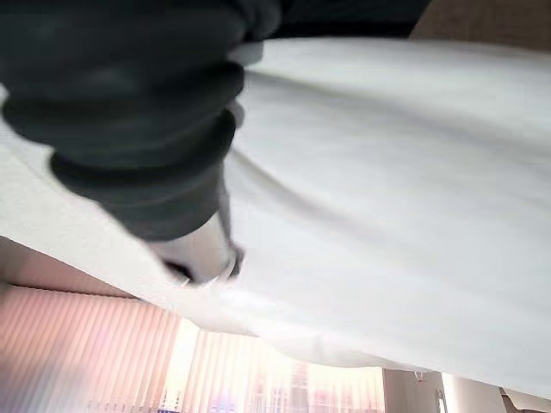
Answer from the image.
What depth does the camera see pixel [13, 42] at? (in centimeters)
9.1
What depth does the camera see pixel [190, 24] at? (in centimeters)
9.8
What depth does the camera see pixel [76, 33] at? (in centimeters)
8.9
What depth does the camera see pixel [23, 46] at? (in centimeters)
9.1
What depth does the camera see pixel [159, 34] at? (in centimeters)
9.7
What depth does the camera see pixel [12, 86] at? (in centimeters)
10.5
